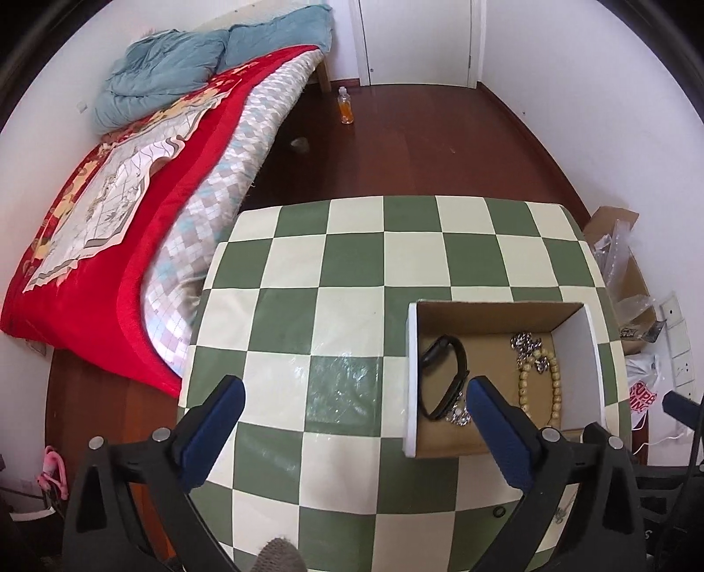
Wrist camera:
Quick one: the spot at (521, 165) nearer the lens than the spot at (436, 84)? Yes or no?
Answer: yes
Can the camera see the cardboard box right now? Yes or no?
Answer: yes
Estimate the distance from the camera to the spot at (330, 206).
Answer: approximately 37.3 cm
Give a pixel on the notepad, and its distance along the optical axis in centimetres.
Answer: notepad not found
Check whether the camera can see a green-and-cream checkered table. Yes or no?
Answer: yes
